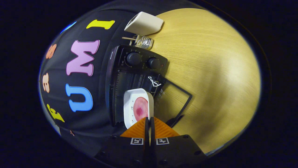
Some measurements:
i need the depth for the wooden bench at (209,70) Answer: 6.3 in from the camera.
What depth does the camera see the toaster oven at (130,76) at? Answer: It's about 8.6 in away.
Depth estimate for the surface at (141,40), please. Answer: Estimated at 13.5 in.
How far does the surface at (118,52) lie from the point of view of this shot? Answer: Its depth is about 6.1 in.
